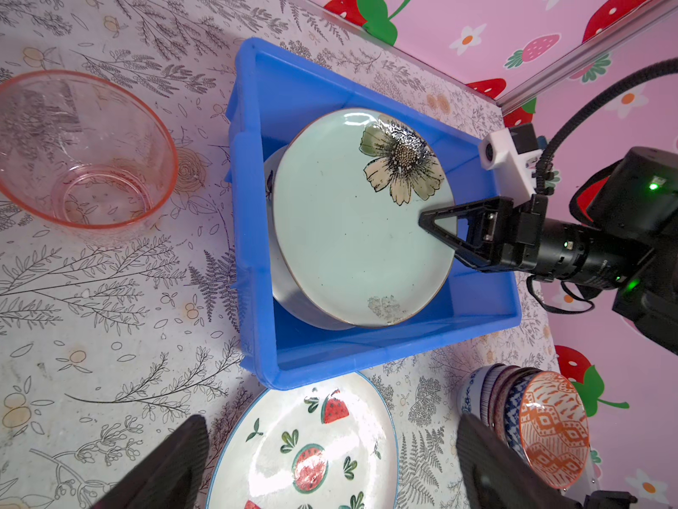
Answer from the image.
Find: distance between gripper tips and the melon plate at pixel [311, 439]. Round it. 22 cm
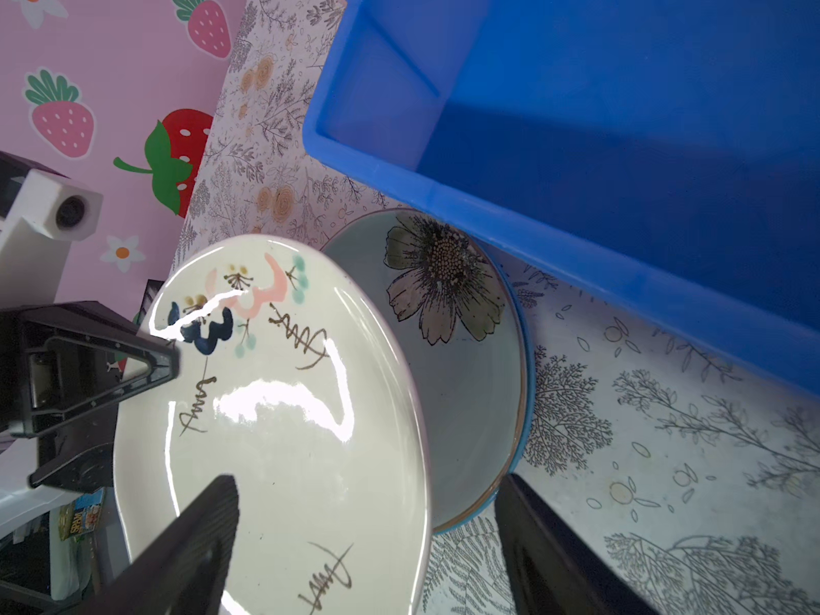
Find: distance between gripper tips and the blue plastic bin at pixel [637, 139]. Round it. 20 cm
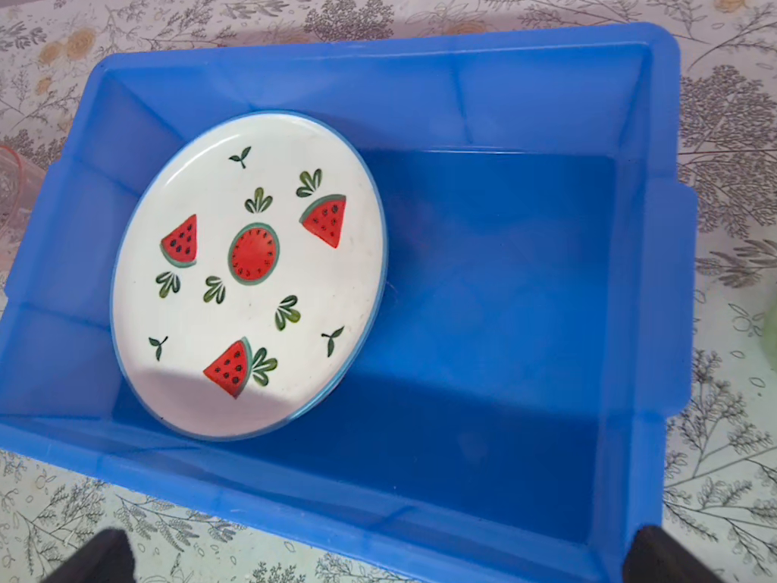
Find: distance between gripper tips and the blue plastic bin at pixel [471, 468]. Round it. 21 cm
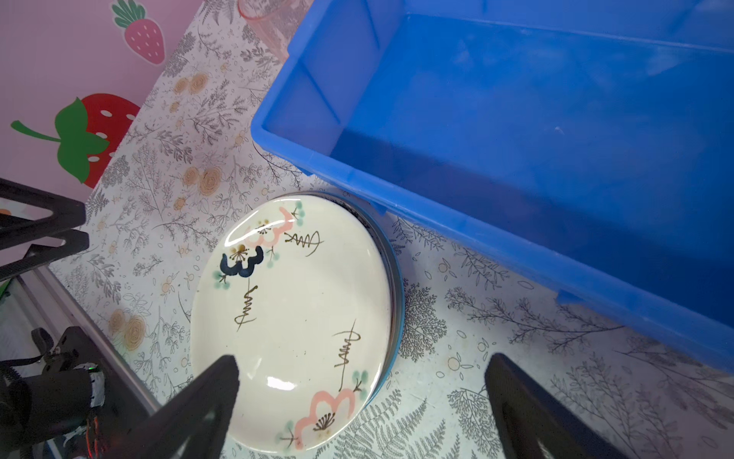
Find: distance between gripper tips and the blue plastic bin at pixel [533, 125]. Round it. 24 cm
